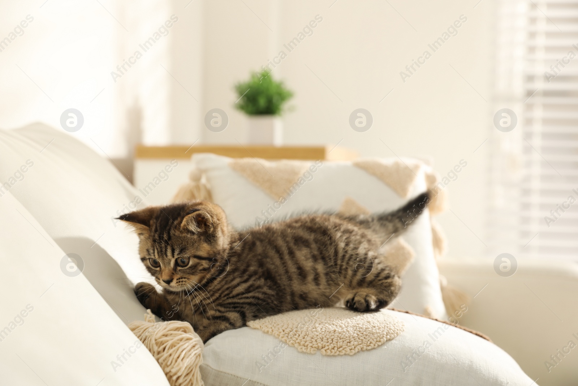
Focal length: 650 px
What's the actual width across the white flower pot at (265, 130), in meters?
0.08 metres
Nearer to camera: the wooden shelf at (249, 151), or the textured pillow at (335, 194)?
The textured pillow
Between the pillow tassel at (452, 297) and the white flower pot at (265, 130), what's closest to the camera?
The pillow tassel
